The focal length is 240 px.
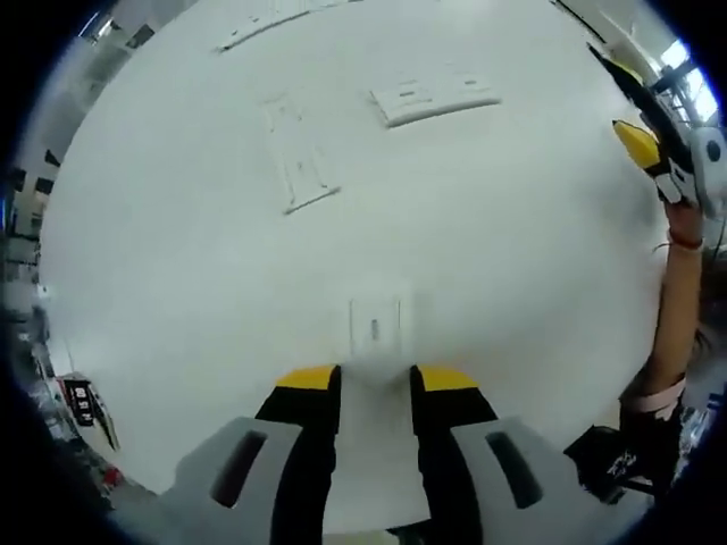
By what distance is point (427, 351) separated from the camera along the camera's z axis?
0.508 ft

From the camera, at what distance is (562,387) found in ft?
0.483

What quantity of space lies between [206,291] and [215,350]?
0.049 m

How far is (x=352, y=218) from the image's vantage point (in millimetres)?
157

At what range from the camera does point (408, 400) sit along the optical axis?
0.150 metres

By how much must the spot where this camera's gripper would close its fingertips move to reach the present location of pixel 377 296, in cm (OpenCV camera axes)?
(0.6, -3.0, 3.3)

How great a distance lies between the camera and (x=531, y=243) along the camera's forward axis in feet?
0.502

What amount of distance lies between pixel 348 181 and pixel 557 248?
6.76 inches

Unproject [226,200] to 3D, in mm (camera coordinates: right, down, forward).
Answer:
(-116, -53, 162)

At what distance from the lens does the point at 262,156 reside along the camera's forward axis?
0.532 feet

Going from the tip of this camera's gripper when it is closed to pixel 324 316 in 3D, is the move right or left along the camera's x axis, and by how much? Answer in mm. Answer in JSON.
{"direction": "left", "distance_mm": 29}

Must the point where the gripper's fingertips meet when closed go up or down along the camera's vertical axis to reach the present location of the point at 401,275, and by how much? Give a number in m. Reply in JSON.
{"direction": "up", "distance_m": 0.045}

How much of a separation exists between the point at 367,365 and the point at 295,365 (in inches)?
2.03

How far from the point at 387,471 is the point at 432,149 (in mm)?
258

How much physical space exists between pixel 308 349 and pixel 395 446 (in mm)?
103

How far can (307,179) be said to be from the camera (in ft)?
0.523

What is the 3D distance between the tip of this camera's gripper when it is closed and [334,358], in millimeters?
42

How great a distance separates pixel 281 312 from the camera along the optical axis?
156 mm

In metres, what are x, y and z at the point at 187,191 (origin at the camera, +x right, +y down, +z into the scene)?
(-0.167, -0.068, 0.163)

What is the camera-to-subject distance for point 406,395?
0.151 metres

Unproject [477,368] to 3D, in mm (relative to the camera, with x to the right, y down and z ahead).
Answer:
(76, 74, 151)

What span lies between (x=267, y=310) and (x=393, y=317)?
0.088 m
